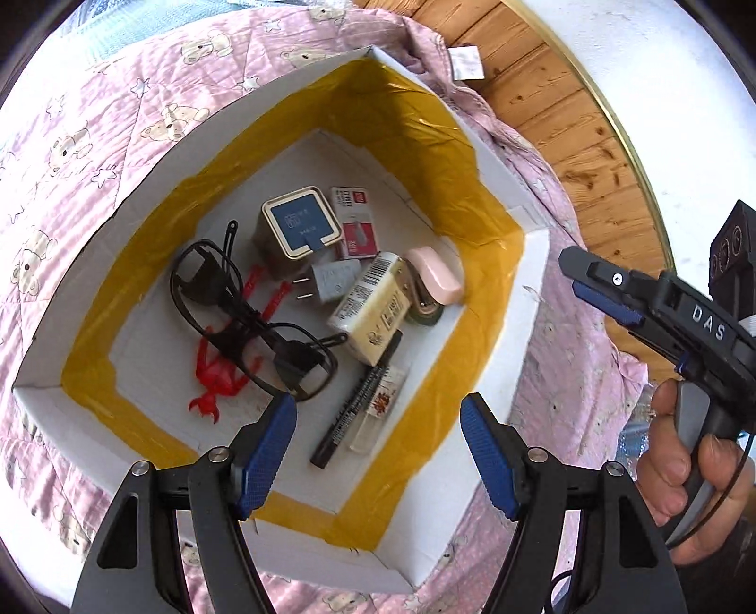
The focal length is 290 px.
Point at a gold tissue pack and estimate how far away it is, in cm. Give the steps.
Pixel: (373, 310)
Edges: (348, 347), (406, 261)
Apparent size = sqrt((406 - 348)^2 + (347 - 261)^2) = 104 px
Actual size ≈ 8.1 cm
Distance from the camera = focal length * actual size / apparent size = 290 * 8.1 / 104 = 22.6 cm
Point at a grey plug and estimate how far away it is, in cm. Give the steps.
Pixel: (330, 280)
Edges: (325, 263), (331, 302)
Apparent size = sqrt((331 - 325)^2 + (302 - 263)^2) = 39 px
Actual size ≈ 3.1 cm
Distance from the camera = focal length * actual size / apparent size = 290 * 3.1 / 39 = 23.1 cm
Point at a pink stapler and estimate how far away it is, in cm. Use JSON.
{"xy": [435, 277], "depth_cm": 24.1}
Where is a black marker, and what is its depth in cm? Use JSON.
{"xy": [355, 411], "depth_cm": 22.6}
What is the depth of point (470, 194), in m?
0.24
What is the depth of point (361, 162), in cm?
26.9
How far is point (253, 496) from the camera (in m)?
0.07
